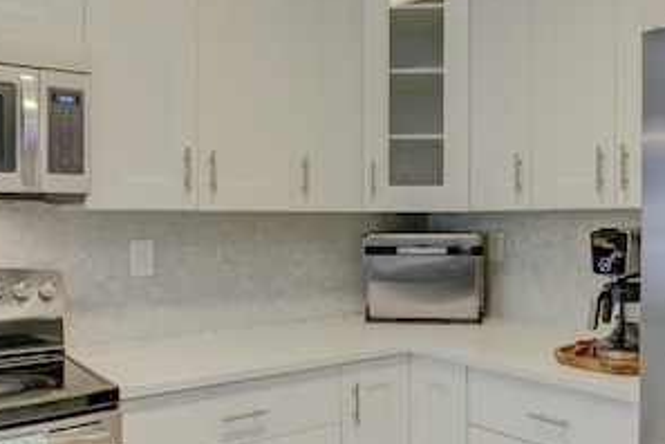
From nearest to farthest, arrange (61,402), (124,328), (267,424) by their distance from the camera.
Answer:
(61,402) → (267,424) → (124,328)

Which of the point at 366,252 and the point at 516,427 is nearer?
the point at 516,427

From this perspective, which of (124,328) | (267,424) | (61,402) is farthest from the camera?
(124,328)

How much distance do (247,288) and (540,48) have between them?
1358 millimetres

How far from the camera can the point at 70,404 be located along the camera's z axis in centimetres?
170

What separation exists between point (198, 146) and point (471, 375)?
109cm

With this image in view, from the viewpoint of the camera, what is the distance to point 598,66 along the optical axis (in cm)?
204

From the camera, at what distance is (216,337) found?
8.24 feet

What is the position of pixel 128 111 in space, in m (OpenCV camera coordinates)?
(-0.57, -0.32, 2.11)

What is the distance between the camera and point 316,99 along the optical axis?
2.48 m

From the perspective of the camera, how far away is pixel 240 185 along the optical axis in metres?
2.32

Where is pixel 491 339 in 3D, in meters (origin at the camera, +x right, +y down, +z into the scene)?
(0.54, 0.39, 2.30)

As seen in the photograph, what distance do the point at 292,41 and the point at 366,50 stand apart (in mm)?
299

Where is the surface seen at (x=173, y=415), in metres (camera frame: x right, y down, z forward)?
(-0.40, 0.50, 1.90)

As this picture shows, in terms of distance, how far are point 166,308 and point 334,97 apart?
0.93m

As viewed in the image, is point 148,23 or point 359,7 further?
point 359,7

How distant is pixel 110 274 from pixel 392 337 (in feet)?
3.10

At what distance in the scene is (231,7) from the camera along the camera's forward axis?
2288 mm

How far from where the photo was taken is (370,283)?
8.89 feet

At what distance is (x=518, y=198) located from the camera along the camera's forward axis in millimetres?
2318

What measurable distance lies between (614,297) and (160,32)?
60.3 inches

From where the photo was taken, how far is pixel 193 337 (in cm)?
251

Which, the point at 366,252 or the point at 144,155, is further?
the point at 366,252
